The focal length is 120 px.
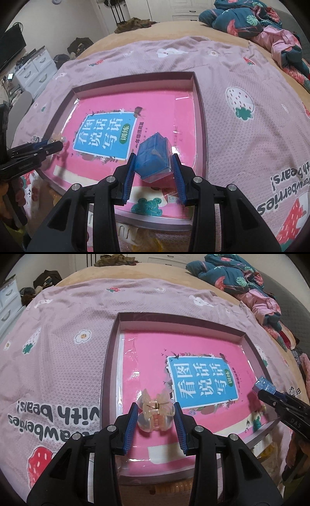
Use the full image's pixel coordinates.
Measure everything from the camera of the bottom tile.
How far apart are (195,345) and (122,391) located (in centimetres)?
15.6

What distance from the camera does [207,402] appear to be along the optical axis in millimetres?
159

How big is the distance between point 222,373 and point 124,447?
0.630 ft

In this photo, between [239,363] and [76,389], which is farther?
[239,363]

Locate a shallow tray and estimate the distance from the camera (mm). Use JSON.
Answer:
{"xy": [110, 362], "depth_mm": 138}

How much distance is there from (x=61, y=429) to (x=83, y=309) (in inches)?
9.81

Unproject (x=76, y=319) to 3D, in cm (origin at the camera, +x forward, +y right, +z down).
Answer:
(18.8, -16.3, -12.0)

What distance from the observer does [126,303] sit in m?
0.233

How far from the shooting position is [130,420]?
0.087 metres

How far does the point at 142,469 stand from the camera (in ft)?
0.342

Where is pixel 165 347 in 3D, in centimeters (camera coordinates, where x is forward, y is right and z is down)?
(19.5, 1.7, -5.1)

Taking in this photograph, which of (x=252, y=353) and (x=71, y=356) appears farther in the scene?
(x=252, y=353)

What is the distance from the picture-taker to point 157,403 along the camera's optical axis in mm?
117

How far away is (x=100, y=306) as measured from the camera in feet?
0.702

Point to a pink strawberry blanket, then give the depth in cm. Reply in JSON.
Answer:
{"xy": [58, 347], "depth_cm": 15.3}

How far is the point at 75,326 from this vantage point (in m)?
0.181

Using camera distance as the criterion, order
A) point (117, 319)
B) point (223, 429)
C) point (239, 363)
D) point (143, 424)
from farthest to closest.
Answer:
1. point (239, 363)
2. point (117, 319)
3. point (223, 429)
4. point (143, 424)

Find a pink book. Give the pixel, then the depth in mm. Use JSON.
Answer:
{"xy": [147, 354], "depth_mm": 182}

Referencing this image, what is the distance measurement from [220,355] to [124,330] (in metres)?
0.192

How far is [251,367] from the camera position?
219mm
